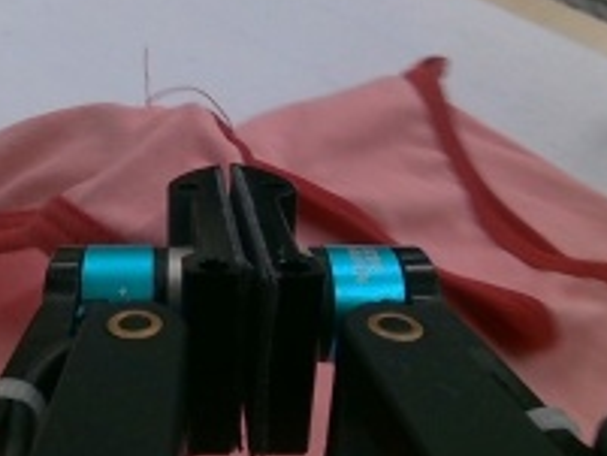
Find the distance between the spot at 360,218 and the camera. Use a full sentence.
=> The spot at 360,218 appears at a camera distance of 253mm.
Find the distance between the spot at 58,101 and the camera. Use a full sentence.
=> The spot at 58,101 appears at a camera distance of 268mm.
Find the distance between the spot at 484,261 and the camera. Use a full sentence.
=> The spot at 484,261 appears at a camera distance of 275mm.
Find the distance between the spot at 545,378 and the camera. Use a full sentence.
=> The spot at 545,378 appears at a camera distance of 241mm.
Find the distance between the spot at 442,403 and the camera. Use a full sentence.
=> The spot at 442,403 appears at a camera distance of 66mm.
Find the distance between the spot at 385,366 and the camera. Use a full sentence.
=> The spot at 385,366 appears at a camera distance of 70mm.
